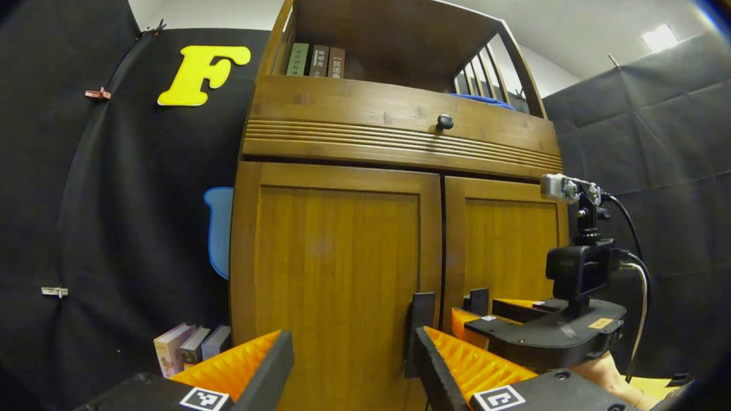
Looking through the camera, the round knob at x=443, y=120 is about 39.0 cm away.
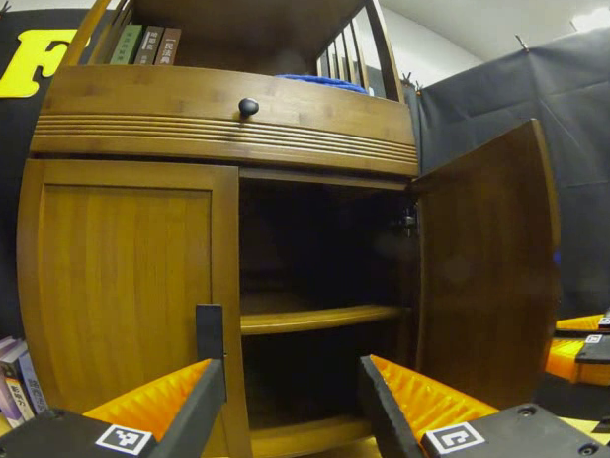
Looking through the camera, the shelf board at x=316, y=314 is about 47.9 cm away.
